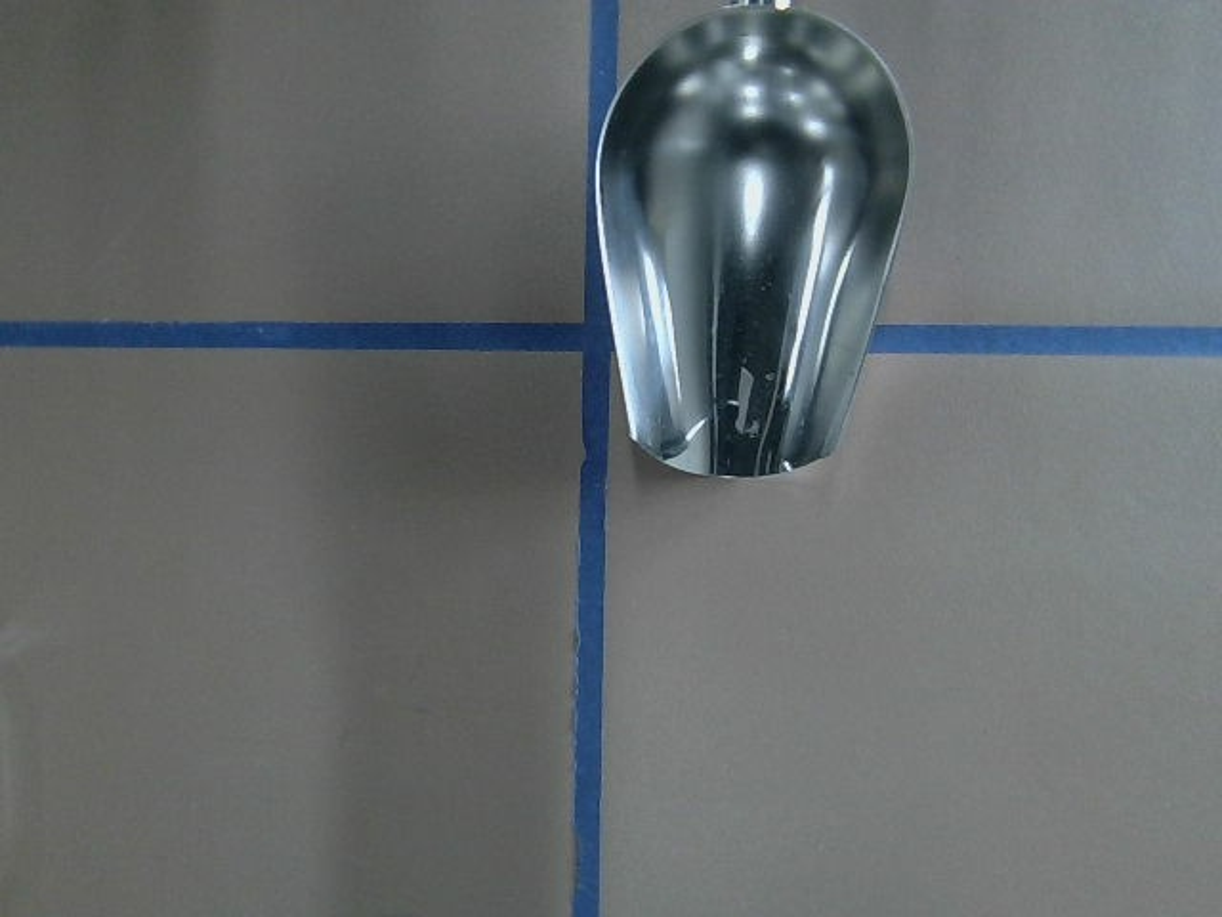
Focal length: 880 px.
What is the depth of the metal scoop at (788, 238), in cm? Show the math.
True size ≈ 9.3 cm
Endpoints: (600, 238), (896, 238)
Size in the image = 896 − 600 = 296 px
Distance from the camera = focal length × true size / size in the image = 880 × 9.3 / 296 = 27.6 cm
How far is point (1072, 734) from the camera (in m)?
0.310
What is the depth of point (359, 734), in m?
0.333
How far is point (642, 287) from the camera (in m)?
0.292
